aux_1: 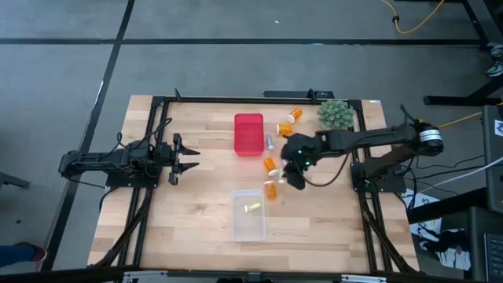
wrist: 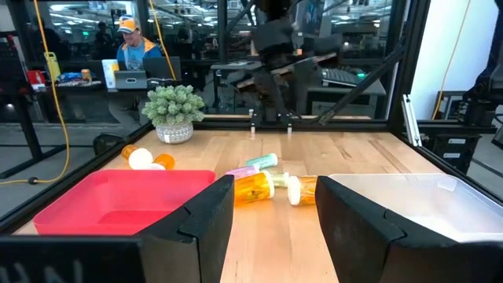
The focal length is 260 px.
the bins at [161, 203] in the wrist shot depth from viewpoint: 39.1 centimeters
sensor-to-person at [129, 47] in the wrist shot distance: 212.9 centimeters
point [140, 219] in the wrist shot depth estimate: 37.4 centimeters
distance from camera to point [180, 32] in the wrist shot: 325.7 centimeters
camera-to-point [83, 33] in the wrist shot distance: 321.7 centimeters
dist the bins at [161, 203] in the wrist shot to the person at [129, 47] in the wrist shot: 215.9 centimeters
